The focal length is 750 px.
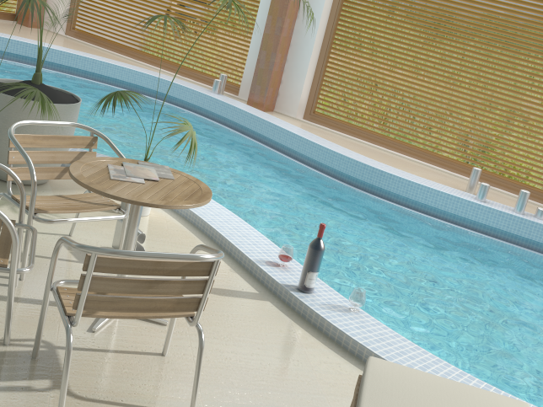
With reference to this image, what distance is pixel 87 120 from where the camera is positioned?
28.9 ft

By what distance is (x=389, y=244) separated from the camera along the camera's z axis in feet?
23.0

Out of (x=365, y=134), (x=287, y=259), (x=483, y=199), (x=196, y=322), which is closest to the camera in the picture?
(x=196, y=322)

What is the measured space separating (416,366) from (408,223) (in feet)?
13.3

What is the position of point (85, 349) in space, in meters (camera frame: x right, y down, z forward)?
(-0.85, 0.67, 3.52)

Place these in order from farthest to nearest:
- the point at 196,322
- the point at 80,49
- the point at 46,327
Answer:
the point at 80,49 → the point at 46,327 → the point at 196,322

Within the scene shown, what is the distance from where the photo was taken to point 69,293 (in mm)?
3200

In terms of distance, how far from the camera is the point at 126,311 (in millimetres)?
3031

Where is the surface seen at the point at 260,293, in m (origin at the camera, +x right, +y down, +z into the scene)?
(-0.07, 0.55, 4.58)

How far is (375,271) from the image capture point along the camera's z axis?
20.4 feet

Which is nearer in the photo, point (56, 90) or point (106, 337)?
point (106, 337)

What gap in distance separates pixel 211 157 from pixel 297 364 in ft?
16.4

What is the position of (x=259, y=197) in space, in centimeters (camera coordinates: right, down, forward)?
(-12, -6, 748)

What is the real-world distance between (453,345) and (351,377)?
158cm

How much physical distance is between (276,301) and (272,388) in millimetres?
1013

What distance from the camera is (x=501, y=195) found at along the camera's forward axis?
9164 mm

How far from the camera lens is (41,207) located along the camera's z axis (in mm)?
4075

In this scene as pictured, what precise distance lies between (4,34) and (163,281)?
9368 millimetres

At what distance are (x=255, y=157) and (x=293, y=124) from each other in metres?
1.52

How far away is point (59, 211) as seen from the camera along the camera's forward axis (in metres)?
4.10

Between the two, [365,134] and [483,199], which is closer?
[483,199]

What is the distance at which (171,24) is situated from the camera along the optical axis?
5372 mm
